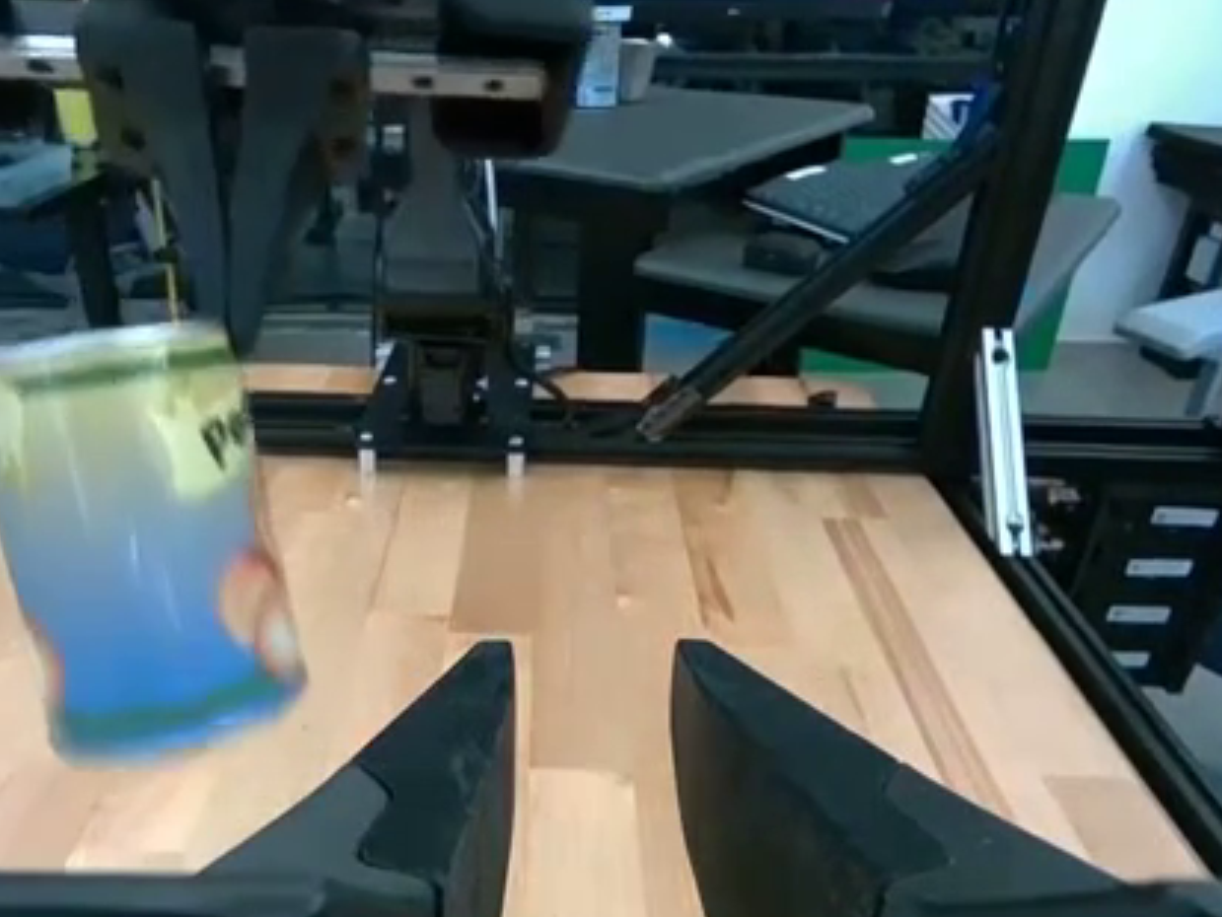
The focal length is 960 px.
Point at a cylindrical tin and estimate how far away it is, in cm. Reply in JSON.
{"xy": [107, 409], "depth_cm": 21.1}
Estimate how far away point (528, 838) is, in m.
0.404
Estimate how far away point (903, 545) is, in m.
0.612
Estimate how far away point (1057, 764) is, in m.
0.445
